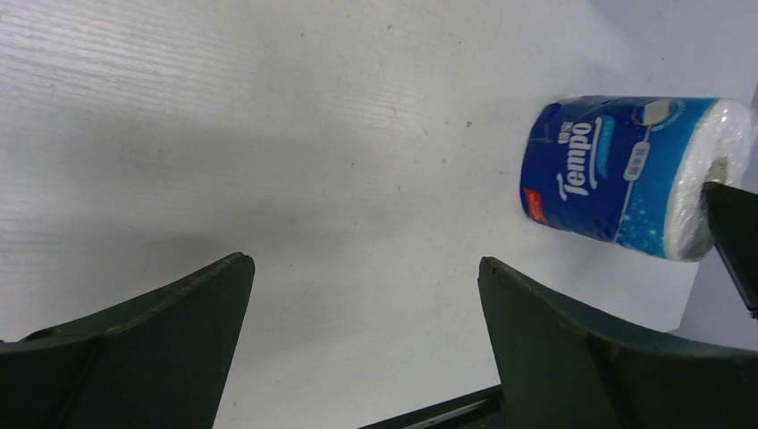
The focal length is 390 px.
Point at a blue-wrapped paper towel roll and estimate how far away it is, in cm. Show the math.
Location: (625, 155)
Opposite edges: (613, 241), (654, 98)
Span in pixels = √((654 − 613)² + (241 − 98)²) = 149 px
Real span ≈ 9.4 cm
Distance from the camera = focal length × real span / span in pixels = 390 × 9.4 / 149 = 24.6 cm
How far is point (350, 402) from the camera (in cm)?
26.4
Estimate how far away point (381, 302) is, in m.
0.257
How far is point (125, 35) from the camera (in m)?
0.151
